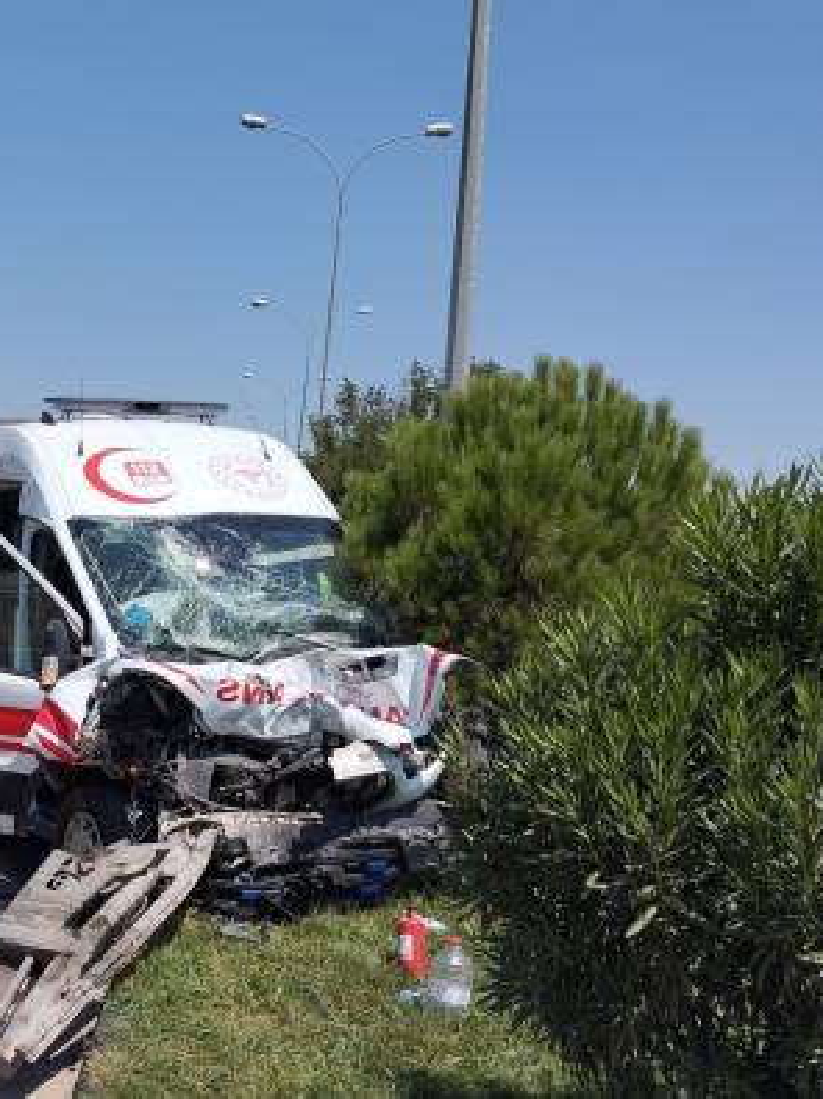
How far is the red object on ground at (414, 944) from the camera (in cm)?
646.5
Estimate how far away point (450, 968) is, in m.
6.00
